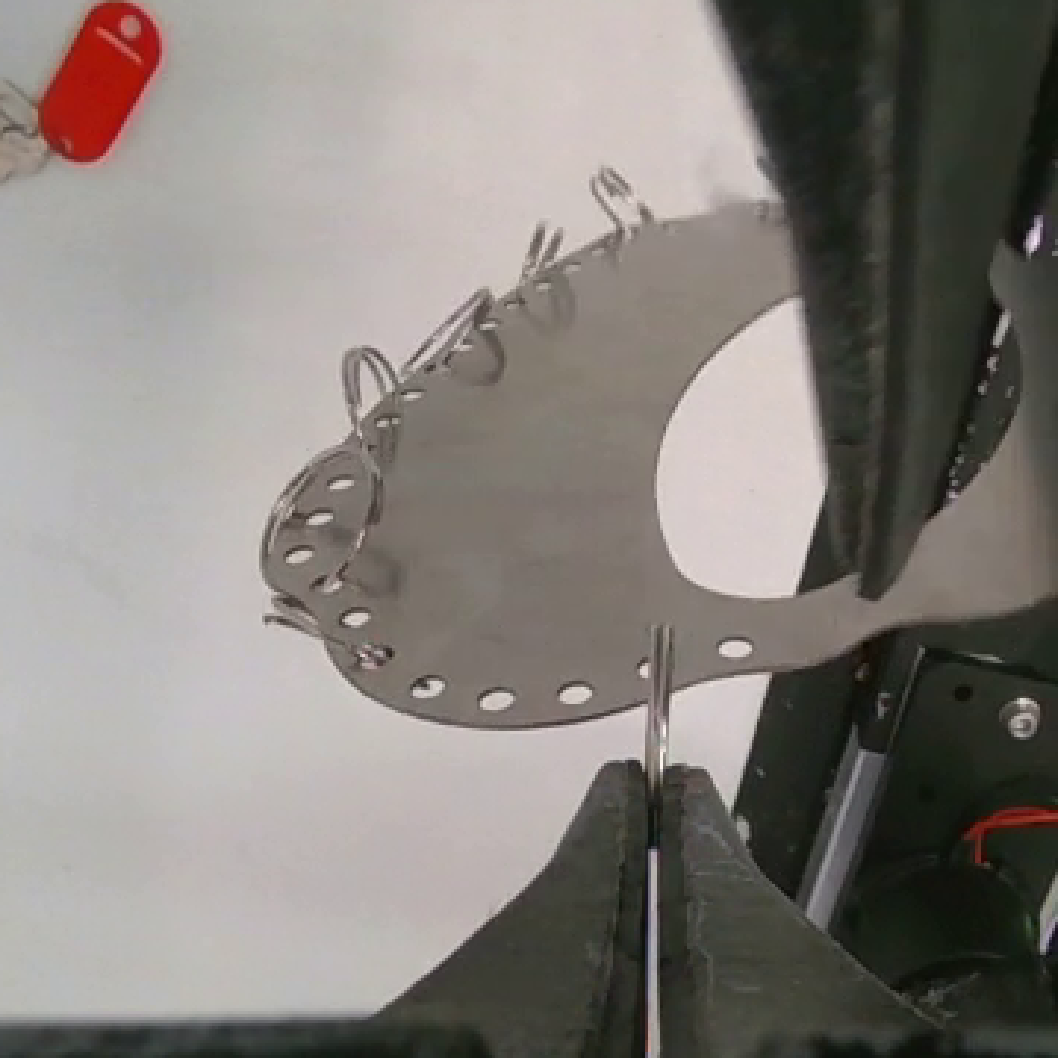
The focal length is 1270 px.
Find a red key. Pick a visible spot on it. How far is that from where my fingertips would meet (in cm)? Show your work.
Where the fingertips would meet: at (656, 784), depth ≈ 14.9 cm
Red key: at (113, 60), depth ≈ 36.0 cm
Forward = object depth - fingertip depth = 36.0 - 14.9 = 21.1 cm
Right of the fingertips ≈ -15.8 cm
Down from the fingertips ≈ -18.2 cm
Total distance = √(forward² + right² + down²) = √(21.1² + (-15.8)² + (-18.2)²) = 32.0 cm
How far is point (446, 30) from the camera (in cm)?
35.9
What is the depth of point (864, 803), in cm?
45.1
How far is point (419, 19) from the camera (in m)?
0.36
